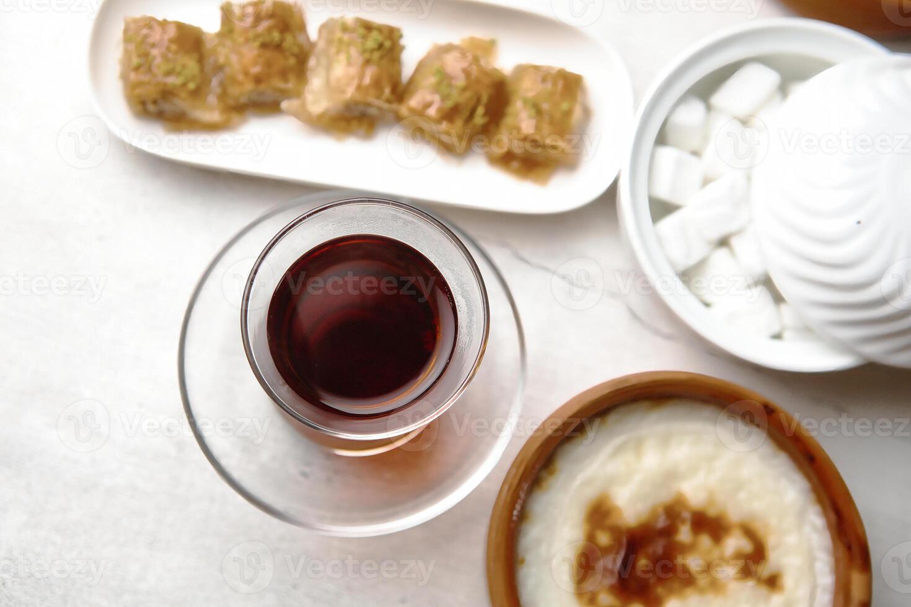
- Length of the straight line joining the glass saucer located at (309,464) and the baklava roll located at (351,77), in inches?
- Looks like 4.8 inches.
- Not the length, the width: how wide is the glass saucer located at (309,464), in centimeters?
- Just about 9.7 centimeters.
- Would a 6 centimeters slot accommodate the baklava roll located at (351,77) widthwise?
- Yes
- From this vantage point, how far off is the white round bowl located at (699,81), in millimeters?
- The white round bowl located at (699,81) sits about 303 millimeters away.
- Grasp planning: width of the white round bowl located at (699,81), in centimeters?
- Approximately 9.9 centimeters.
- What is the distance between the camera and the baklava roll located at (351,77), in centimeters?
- Somewhere near 30.2 centimeters.
